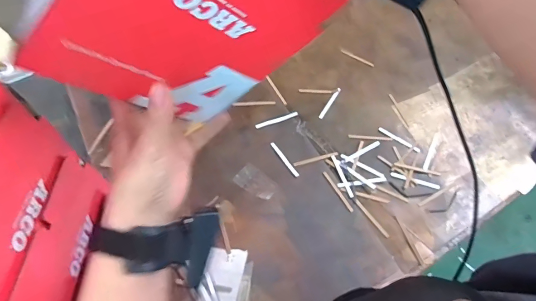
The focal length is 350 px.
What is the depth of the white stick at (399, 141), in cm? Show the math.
Endpoints: (378, 128), (420, 151)
Physical size ≈ 10.5 cm
Size in pixels = sqrt((420 - 378)^2 + (151 - 128)^2) = 48 px
Depth = focal length * physical size / size in pixels = 350 * 10.5 / 48 = 76.6 cm
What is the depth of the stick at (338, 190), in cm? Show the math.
Endpoints: (324, 171), (352, 212)
Physical size ≈ 9.8 cm
Size in pixels = sqrt((352 - 324)^2 + (212 - 171)^2) = 50 px
Depth = focal length * physical size / size in pixels = 350 * 9.8 / 50 = 68.6 cm
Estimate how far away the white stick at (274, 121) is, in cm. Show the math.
Endpoints: (255, 127), (298, 113)
Physical size ≈ 10.1 cm
Size in pixels = sqrt((298 - 255)^2 + (127 - 113)^2) = 45 px
Depth = focal length * physical size / size in pixels = 350 * 10.1 / 45 = 78.6 cm
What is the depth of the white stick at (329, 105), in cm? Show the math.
Endpoints: (339, 88), (319, 118)
Physical size ≈ 8.3 cm
Size in pixels = sqrt((339 - 319)^2 + (118 - 88)^2) = 36 px
Depth = focal length * physical size / size in pixels = 350 * 8.3 / 36 = 80.7 cm
